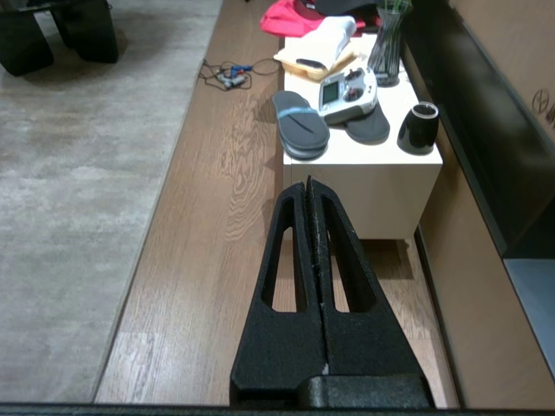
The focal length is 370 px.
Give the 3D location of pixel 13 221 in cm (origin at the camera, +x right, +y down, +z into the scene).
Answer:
(-94.1, 4.8, 129.6)

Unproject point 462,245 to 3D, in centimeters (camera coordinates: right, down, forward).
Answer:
(45.4, 9.0, 91.3)

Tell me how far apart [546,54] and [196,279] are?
1009 mm

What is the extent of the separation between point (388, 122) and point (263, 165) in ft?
2.093

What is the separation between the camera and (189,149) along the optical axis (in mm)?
1558

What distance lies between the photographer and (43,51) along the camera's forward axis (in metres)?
1.970

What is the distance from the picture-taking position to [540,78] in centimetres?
67.1

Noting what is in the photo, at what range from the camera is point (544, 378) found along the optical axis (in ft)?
1.990

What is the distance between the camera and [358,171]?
3.015 feet

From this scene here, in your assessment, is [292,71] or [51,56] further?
[51,56]

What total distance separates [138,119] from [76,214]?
582 millimetres

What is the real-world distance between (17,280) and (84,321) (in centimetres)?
29.5

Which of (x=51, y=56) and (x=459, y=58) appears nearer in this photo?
(x=459, y=58)

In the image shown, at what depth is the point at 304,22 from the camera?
1.381 metres

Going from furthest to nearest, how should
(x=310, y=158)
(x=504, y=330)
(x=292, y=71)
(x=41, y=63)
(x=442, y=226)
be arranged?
1. (x=41, y=63)
2. (x=292, y=71)
3. (x=442, y=226)
4. (x=310, y=158)
5. (x=504, y=330)

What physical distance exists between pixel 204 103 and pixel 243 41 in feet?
2.201

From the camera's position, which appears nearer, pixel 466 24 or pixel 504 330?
pixel 504 330

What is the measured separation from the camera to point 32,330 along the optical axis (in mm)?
1033

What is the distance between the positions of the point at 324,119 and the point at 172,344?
0.729m

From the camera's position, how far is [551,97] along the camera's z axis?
649 millimetres

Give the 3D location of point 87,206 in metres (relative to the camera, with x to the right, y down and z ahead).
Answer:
(-0.696, -0.007, 1.343)

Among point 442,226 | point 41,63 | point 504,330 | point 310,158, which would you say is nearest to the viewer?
point 504,330

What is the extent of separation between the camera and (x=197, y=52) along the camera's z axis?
6.977 ft
